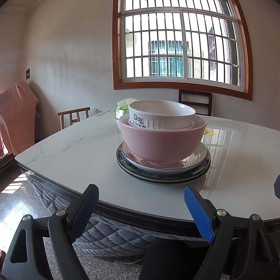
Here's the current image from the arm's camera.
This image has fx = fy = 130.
The scene depth at the marble worktop located at (68, 155) is 32.4 centimeters.
The distance of the marble worktop located at (68, 155) from the surface at (161, 214) is about 28.6 centimeters.
The surface at (161, 214) is at a depth of 16.0 centimeters.
The distance between the lens and the surface at (145, 241) is 26.2 centimeters.
The scene depth at the surface at (177, 89) is 122.5 centimeters.
As the crow flies, the surface at (244, 102) to the surface at (145, 241) is 152.2 centimeters.
From the lens, the surface at (52, 98) is about 162.1 centimeters away.
Of the surface at (144, 59) and the surface at (244, 102), the more remote from the camera is the surface at (144, 59).
